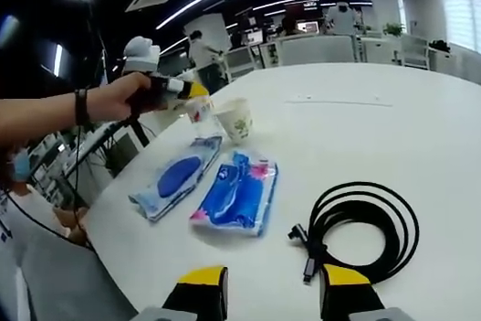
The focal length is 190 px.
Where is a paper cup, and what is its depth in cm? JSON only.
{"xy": [234, 115], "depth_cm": 34.5}
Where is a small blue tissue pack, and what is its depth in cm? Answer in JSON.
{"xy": [181, 175], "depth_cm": 34.6}
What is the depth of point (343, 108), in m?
0.412
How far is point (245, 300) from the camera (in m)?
0.168
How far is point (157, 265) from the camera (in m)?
0.219
